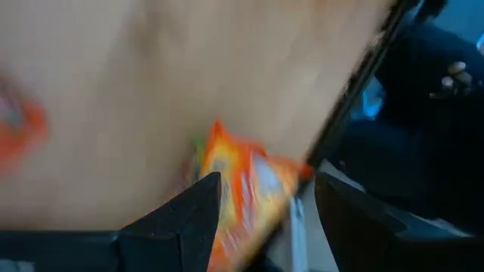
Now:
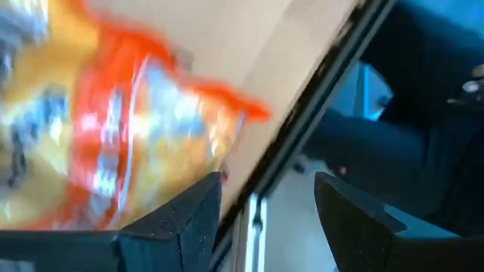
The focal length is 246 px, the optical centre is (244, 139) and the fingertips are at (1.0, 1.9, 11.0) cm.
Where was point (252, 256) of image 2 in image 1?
[298, 245]
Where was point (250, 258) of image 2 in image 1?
[296, 247]
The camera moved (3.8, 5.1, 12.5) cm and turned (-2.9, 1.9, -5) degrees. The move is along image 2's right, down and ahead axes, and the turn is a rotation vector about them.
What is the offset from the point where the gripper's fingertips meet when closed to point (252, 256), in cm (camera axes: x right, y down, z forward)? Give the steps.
In image 1: (298, 245)
Lens distortion: small
Corrected for the turn = (298, 245) rotated by (2.9, -1.9, 5) degrees = (280, 234)
Disparity in x = 280 - 252 = 28 px
Pixels from centre = 280 - 244 = 36 px
Depth = (focal length * move right - pixels from centre * move ahead) / disparity = (246 * 3.8 - 36 * 12.5) / 28 = (934.8 - 450) / 28 = 484.8 / 28 = 17.3 cm
Right of the camera = (x - centre x) * depth / focal length = (252 - 244) * 17.3 / 246 = 0.6 cm
Down from the camera = (y - centre y) * depth / focal length = (256 - 139) * 17.3 / 246 = 8.2 cm
From the fingertips = (right, down, depth) - fingertips = (0.6, 8.2, 17.3) - (1.0, 1.9, 11.0) = (-0.4, 6.3, 6.3) cm
Would closing now pinch that exact spot? no
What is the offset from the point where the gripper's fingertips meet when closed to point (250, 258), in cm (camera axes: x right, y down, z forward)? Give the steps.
In image 1: (296, 247)
Lens distortion: small
Corrected for the turn = (296, 247) rotated by (2.9, -1.9, 5) degrees = (278, 236)
Disparity in x = 278 - 250 = 28 px
Pixels from centre = 278 - 244 = 34 px
Depth = (focal length * move right - pixels from centre * move ahead) / disparity = (246 * 3.8 - 34 * 12.5) / 28 = (934.8 - 425) / 28 = 509.8 / 28 = 18.2 cm
Right of the camera = (x - centre x) * depth / focal length = (250 - 244) * 18.2 / 246 = 0.4 cm
Down from the camera = (y - centre y) * depth / focal length = (258 - 139) * 18.2 / 246 = 8.8 cm
From the fingertips = (right, down, depth) - fingertips = (0.4, 8.8, 18.2) - (1.0, 1.9, 11.0) = (-0.6, 6.9, 7.2) cm
Would closing now pinch that exact spot? no
